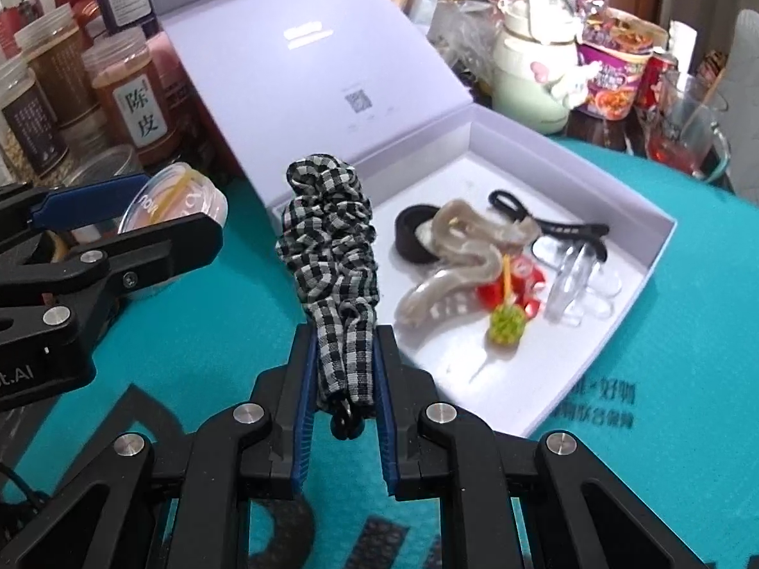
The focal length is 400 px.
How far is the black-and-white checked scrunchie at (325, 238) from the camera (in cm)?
12.3
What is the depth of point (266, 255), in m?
0.33
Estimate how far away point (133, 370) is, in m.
0.26
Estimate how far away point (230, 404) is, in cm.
23.8
